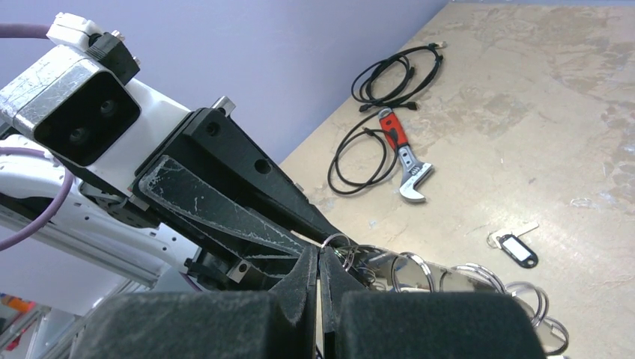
Operator: Estimate the distance between the camera and pixel (257, 57). Roughly is fine. Don't use digits.
Robot: sixty-nine centimetres
Operator: Order pixel (514, 215) and pixel (33, 261) by distance to the camera: which is closest?
Robot: pixel (514, 215)
Operator: Which of pixel (371, 140) or pixel (302, 150) is the shorter distance from the camera?
Robot: pixel (371, 140)
Operator: How far does the camera sit from pixel (97, 48)? Roughly is fine. Don't use digits.
Robot: fourteen centimetres
Operator: What's the range from the camera to pixel (208, 72)? Roughly is fine. Don't use digits.
Robot: sixty-six centimetres
Operator: How far apart are pixel (208, 72) and pixel (97, 48) in real space, point to point? Roughly is fine. Don't use digits.
Robot: fifty-six centimetres
